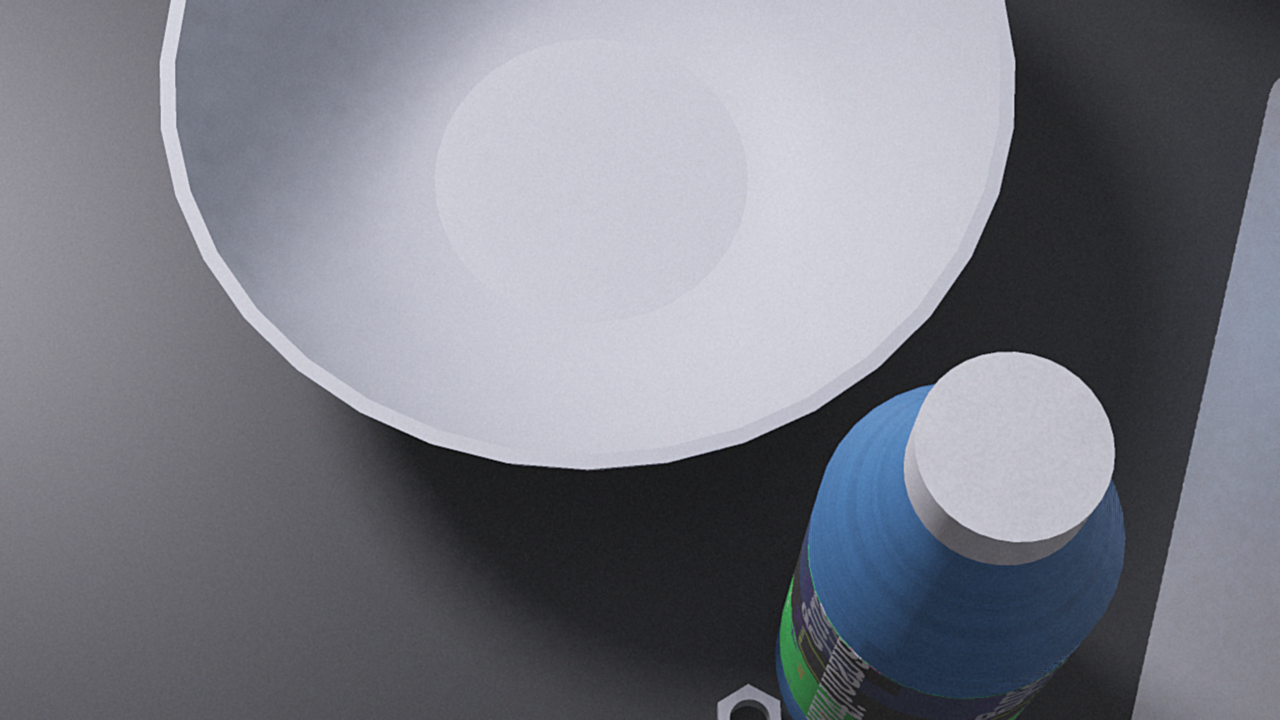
Looking through the camera, the bowl at (586, 203) is about 19.3 inches away.
In the depth comparison of pixel (767, 419) and the bottle at (955, 549), the closer one is the bottle at (955, 549).
In the real scene, the bottle at (955, 549) and the bowl at (586, 203) are separated by 7.2 inches, point to point.
Measured from the camera, pixel (1241, 590) is 18.2 inches away.
Taking depth into account, pixel (1154, 313) and pixel (259, 592) are 8.2 inches apart.
The actual distance between pixel (767, 419) and pixel (727, 394) is close to 1.6 inches.
